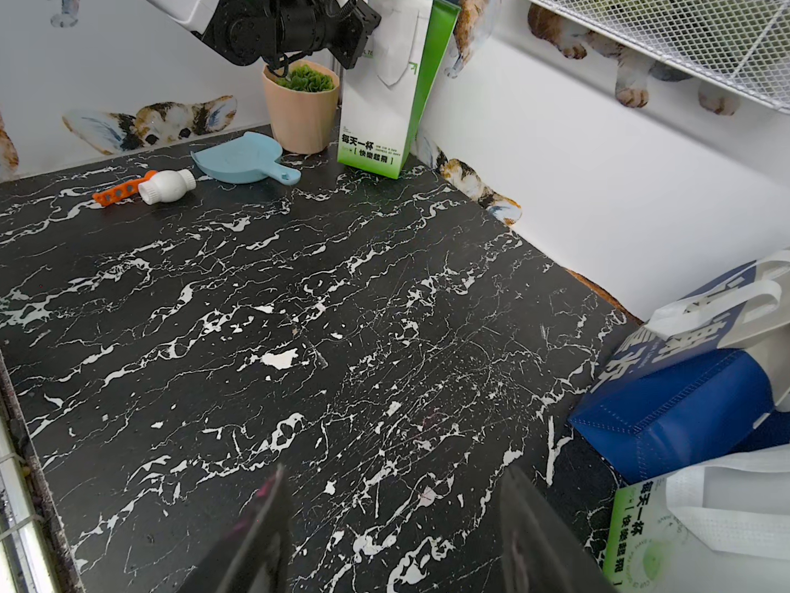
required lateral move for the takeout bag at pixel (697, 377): right
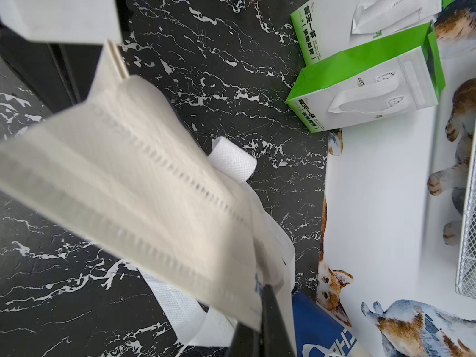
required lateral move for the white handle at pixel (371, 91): right
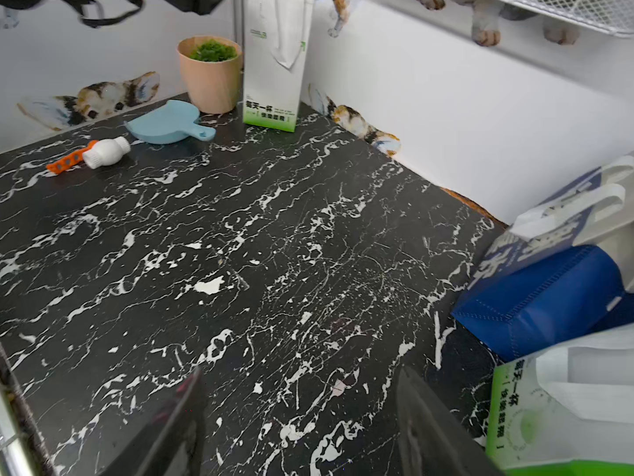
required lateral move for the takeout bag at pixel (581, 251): right
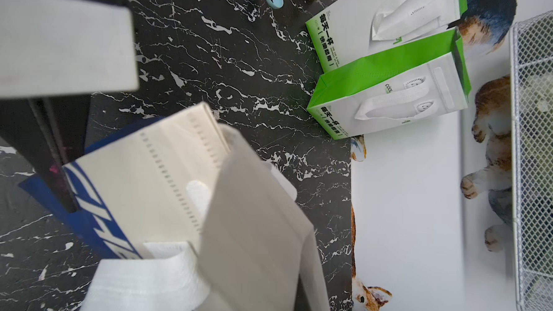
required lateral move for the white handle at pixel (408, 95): right
